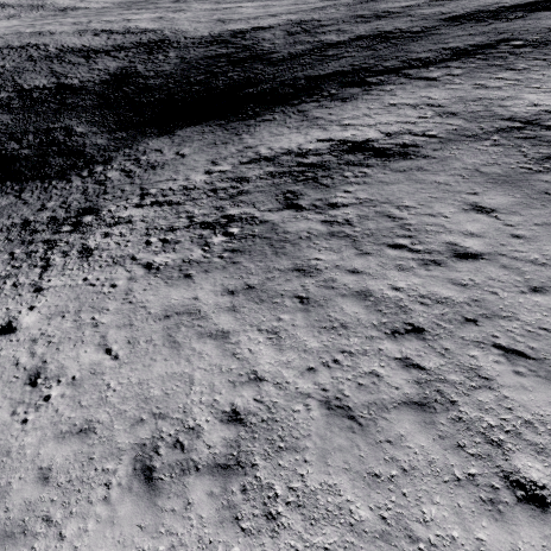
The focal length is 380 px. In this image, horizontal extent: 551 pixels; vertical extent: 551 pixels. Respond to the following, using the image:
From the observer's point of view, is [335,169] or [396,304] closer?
[396,304]

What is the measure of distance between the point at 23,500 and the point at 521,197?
16.5 m

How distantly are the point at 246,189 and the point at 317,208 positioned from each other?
6.33m

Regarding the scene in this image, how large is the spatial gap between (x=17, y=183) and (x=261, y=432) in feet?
136

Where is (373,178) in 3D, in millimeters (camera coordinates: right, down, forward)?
(4826, -4766, 17818)

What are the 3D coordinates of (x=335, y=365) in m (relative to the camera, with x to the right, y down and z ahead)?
(1.49, 2.13, 9.34)

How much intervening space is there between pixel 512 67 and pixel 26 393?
34.5m

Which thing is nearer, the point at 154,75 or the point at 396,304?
the point at 396,304

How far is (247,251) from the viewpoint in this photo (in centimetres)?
1564

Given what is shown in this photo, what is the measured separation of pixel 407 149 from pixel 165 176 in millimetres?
18562

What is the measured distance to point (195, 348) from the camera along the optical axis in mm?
11446

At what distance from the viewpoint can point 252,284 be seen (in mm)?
13458

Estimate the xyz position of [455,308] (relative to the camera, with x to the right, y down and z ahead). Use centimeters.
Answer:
(476, 84, 968)

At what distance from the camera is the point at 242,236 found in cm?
1691

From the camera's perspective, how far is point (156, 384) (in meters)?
10.7

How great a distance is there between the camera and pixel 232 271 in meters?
14.6

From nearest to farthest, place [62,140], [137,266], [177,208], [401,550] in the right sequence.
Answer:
[401,550]
[137,266]
[177,208]
[62,140]

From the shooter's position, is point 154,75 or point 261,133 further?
point 154,75

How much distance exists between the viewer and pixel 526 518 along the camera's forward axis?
5.79m

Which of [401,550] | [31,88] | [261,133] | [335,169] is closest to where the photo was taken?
[401,550]

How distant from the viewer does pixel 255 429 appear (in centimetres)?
857

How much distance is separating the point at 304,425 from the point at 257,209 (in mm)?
12587

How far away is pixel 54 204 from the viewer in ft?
106
